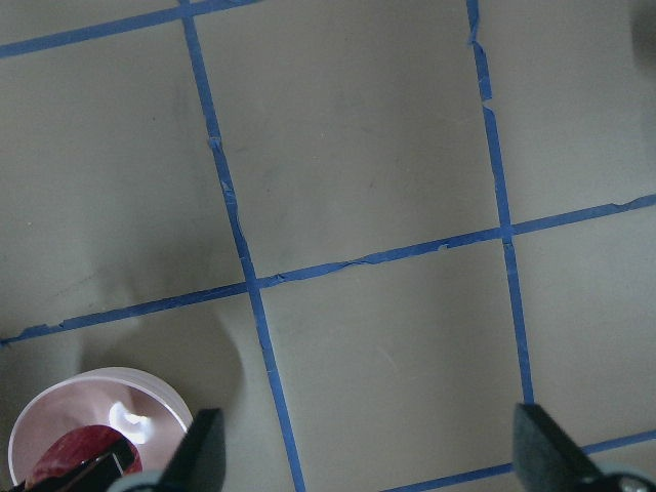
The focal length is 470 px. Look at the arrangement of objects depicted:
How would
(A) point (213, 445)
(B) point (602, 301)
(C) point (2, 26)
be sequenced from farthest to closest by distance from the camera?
(B) point (602, 301) > (C) point (2, 26) > (A) point (213, 445)

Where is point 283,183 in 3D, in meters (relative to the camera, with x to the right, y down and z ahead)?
(-0.045, -0.052, 0.415)

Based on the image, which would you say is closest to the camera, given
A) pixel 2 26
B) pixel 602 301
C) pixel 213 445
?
pixel 213 445

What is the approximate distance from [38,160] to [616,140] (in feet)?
1.658

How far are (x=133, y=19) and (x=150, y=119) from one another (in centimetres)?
8.0

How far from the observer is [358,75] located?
403 millimetres

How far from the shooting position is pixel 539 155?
42.1cm

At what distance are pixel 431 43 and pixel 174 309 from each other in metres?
0.324

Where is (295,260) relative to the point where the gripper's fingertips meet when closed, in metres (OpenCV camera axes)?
(-0.046, -0.044, 0.268)

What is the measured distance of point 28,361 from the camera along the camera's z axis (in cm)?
43.3

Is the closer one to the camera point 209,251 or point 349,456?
point 209,251

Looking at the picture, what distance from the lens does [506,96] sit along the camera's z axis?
411 mm

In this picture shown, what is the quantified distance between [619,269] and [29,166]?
53.7cm

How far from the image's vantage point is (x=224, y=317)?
0.434m

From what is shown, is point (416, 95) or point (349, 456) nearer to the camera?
point (416, 95)

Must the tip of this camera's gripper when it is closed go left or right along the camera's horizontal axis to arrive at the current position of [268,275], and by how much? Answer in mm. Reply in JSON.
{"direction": "left", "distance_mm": 71}

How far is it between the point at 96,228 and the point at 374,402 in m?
0.300

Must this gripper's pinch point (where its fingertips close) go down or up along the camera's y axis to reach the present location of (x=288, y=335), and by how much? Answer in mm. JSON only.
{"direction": "down", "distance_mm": 26}

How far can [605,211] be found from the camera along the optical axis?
1.419 feet

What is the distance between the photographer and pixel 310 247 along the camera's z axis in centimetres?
42.6

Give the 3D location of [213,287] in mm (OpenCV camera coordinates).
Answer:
(-109, 41, 429)

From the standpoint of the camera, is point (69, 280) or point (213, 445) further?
point (69, 280)

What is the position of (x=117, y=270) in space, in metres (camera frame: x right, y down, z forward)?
(-0.193, 0.024, 0.422)

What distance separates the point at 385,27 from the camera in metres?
0.397

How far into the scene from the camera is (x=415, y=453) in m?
0.465

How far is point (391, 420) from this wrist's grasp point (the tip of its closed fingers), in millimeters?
322

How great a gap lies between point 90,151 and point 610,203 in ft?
1.518
